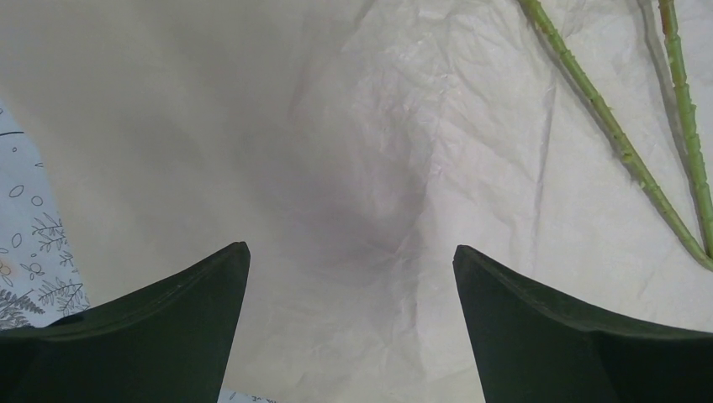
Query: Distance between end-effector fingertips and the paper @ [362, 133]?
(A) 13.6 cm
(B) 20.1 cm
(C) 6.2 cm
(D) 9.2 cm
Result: C
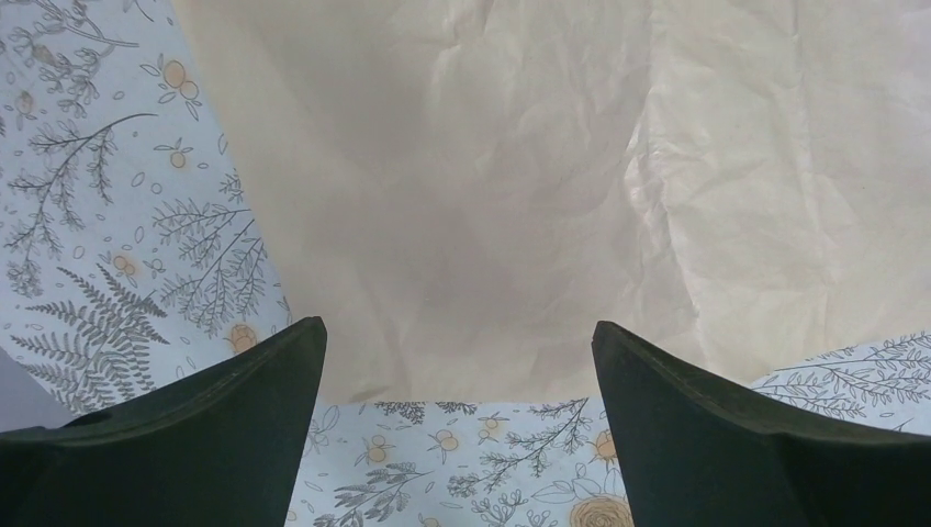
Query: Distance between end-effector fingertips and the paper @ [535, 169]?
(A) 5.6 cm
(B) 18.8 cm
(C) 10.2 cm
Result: C
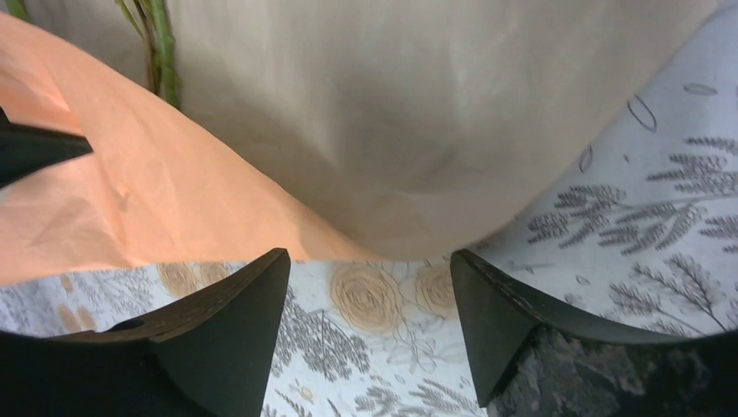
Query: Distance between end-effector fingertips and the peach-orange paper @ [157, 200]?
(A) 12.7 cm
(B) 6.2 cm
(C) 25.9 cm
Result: A
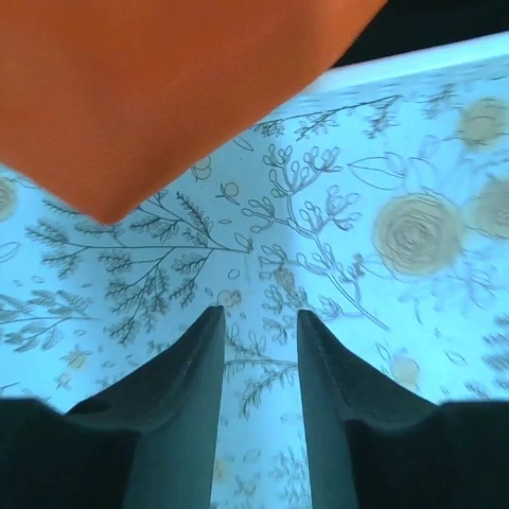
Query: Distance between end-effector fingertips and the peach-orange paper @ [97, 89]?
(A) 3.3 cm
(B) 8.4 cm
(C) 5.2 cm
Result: B
